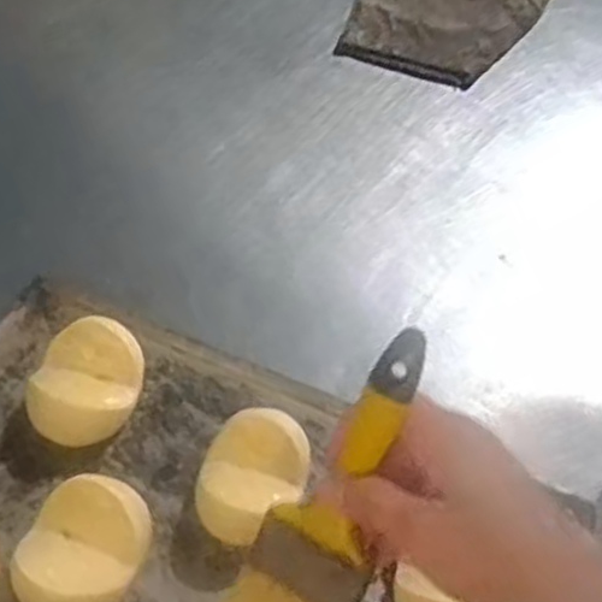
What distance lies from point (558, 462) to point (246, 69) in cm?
46.1

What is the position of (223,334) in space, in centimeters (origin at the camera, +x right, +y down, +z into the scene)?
(-6.1, 2.5, 68.1)

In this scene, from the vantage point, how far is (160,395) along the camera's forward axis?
2.115 ft

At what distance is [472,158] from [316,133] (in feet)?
0.462

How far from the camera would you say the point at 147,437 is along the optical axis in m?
0.629

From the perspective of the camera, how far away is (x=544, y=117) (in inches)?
31.94

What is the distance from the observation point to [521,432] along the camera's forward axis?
2.073ft

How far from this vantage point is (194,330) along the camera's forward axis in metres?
0.684

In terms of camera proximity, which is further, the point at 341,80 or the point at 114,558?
the point at 341,80

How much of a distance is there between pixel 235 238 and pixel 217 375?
0.130 meters

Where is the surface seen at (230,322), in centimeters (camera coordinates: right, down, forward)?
(-5.5, 1.5, 68.4)

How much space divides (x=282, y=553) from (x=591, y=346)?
1.055ft

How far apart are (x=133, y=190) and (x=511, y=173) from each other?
1.091 ft

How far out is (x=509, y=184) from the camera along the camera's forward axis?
776 mm

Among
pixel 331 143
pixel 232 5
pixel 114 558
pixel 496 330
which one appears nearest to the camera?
pixel 114 558

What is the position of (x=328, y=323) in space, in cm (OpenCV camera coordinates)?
(2.0, 1.6, 68.0)

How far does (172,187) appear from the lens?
2.501ft

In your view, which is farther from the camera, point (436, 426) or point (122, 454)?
point (122, 454)

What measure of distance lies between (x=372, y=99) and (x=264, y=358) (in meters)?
0.291

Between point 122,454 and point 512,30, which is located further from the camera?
point 512,30

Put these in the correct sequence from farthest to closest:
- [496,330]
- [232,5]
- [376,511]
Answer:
[232,5] → [496,330] → [376,511]

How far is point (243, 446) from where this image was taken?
0.590 meters

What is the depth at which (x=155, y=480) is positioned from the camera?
24.08 inches
